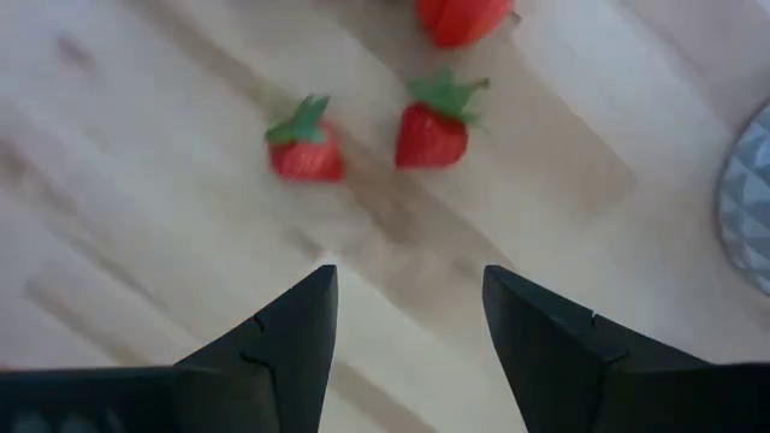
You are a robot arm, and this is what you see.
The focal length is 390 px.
Along the line the hand is pointing, how far ahead of the fingertips does the small red strawberry seen at column 306, row 160 lie (mm)? Answer in JSON.
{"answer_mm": 71}
how far to strafe and how far to raise or lower to aim at the small red strawberry seen at column 306, row 160
Give it in mm. Answer in JSON. Count left and up as positive.
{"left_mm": 44, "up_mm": 18}
